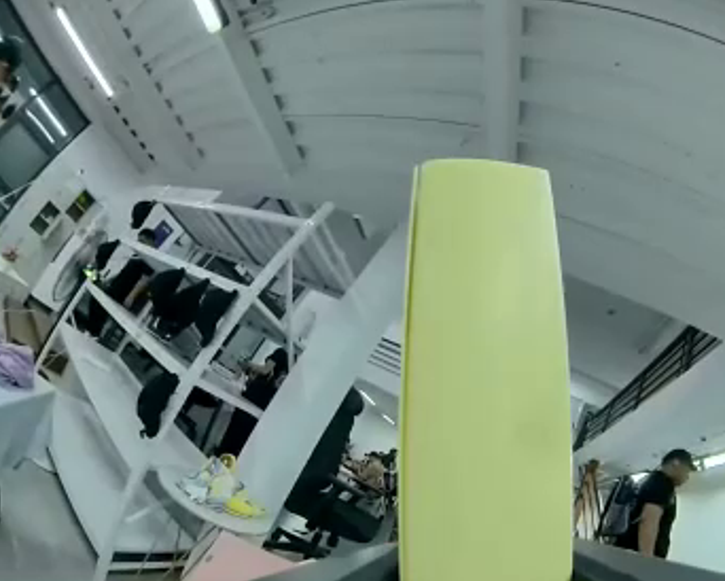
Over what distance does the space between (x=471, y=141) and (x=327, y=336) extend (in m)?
1.443

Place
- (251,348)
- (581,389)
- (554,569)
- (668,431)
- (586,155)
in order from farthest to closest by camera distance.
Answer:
1. (251,348)
2. (581,389)
3. (668,431)
4. (586,155)
5. (554,569)

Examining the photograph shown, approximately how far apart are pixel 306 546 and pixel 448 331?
2147mm

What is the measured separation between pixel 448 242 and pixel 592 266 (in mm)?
2052

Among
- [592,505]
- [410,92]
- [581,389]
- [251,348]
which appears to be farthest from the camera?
[251,348]

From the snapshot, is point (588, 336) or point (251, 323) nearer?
point (251, 323)

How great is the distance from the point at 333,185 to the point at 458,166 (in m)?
2.919

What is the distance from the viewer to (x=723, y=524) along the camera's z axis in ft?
4.338

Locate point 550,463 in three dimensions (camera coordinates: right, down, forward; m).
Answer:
(0.044, 0.041, 0.061)

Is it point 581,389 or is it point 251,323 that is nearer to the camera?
point 251,323

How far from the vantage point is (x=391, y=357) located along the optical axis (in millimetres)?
8555

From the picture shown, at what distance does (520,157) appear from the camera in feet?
5.798

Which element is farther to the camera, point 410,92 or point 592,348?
point 592,348

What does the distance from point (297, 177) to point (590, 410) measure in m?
7.548

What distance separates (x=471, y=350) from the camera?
79 mm

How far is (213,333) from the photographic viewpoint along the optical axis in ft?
4.559

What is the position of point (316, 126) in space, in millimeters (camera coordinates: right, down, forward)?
(-403, -1305, 2659)

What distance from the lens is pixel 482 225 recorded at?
95mm

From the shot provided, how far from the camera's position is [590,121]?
4.376ft

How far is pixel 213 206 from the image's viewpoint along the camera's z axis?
2.168 metres

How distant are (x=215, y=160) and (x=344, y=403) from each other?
3.478 m

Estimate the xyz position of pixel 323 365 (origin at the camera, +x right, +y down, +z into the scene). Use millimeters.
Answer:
(-209, 375, 1661)

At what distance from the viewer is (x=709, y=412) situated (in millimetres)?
1727
